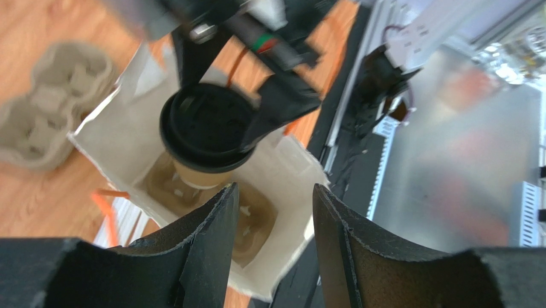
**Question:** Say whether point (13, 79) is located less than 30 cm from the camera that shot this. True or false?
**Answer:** false

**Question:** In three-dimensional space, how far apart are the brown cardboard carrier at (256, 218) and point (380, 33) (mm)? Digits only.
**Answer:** 540

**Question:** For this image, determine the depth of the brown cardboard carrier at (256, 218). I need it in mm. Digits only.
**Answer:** 475

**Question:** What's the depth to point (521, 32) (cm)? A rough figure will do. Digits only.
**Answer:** 65

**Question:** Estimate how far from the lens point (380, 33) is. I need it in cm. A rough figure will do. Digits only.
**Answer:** 68

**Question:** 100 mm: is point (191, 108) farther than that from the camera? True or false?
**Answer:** true

